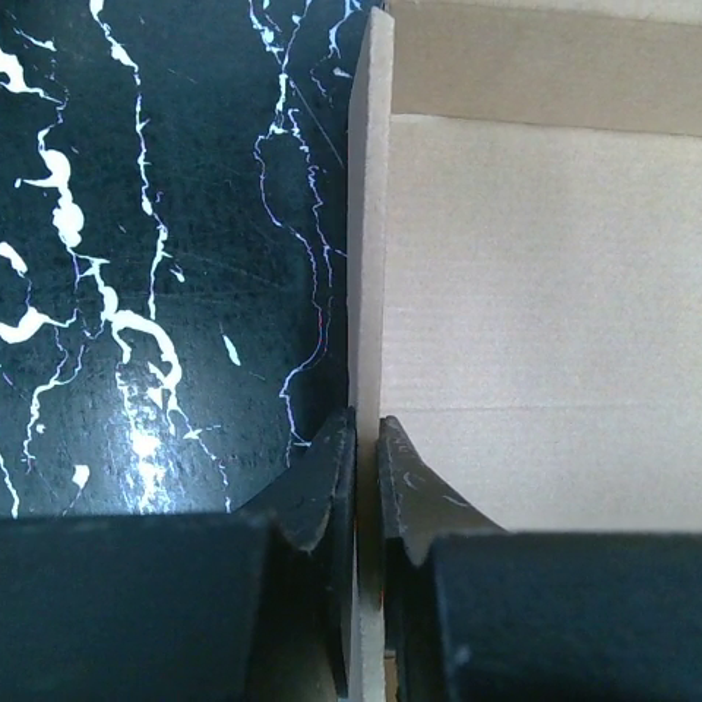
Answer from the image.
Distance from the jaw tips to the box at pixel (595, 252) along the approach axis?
6.8 centimetres
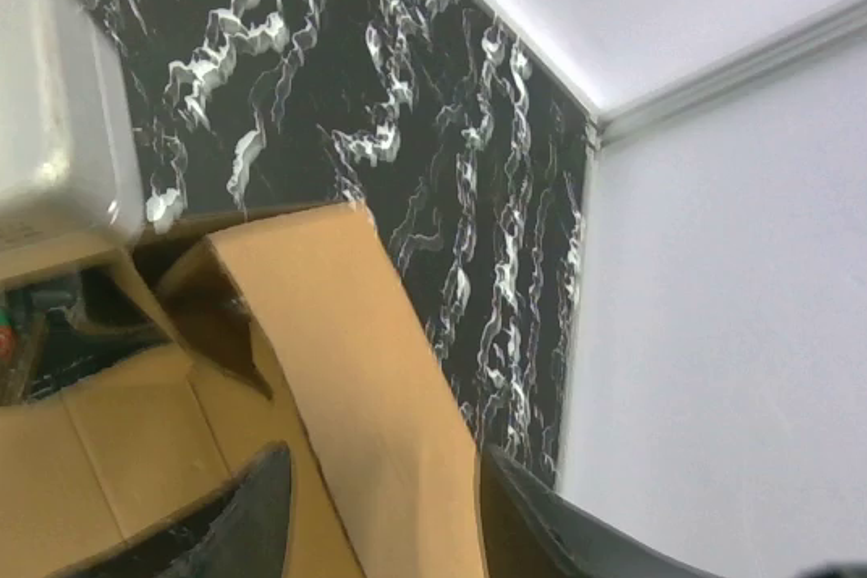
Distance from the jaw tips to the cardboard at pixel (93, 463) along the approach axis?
7.9 centimetres
